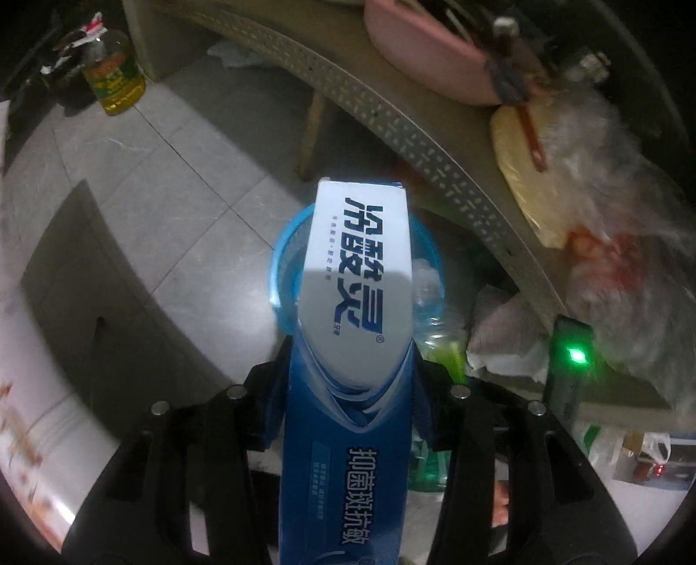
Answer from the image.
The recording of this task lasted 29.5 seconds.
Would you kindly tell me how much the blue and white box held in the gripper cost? Can't tell from the photo.
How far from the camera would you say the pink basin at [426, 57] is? 193 millimeters
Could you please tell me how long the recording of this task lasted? The recording lasted 29.5 seconds.
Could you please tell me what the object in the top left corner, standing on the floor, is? It is a clear plastic bottle containing a yellow liquid.
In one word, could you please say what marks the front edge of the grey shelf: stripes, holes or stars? Holes
